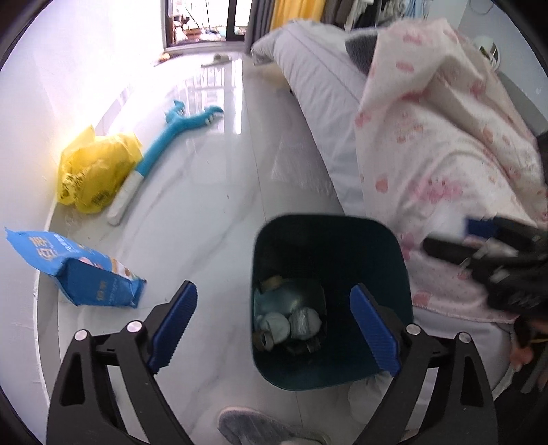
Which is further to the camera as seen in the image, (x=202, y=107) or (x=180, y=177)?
(x=202, y=107)

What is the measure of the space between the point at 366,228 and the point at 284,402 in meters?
0.440

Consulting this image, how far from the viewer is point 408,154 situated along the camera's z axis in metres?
0.243

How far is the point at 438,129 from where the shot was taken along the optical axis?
0.204 m

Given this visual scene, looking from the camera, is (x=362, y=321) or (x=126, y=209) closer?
(x=362, y=321)

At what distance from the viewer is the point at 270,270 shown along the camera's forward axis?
45.0cm

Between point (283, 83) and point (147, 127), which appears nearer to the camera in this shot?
point (147, 127)

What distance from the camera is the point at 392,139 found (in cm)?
26.7

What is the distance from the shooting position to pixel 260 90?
0.966m

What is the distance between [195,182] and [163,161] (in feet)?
0.573

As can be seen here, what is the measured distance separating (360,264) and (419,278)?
137 mm

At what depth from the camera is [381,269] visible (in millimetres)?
311

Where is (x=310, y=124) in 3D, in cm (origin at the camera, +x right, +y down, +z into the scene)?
(10.5, -28.1, 52.6)

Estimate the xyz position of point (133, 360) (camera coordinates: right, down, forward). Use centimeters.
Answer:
(-4.8, 4.6, 5.0)

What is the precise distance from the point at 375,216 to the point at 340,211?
0.329 meters

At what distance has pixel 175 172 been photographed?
63.3 centimetres

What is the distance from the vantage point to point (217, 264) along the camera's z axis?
51.8 cm

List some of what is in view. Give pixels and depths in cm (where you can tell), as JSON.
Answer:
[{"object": "blue packet", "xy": [81, 270]}, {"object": "yellow bag", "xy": [96, 170], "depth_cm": 43.1}, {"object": "dark teal bin", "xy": [330, 240], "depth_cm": 34.0}, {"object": "floor", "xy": [212, 191], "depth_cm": 61.7}]
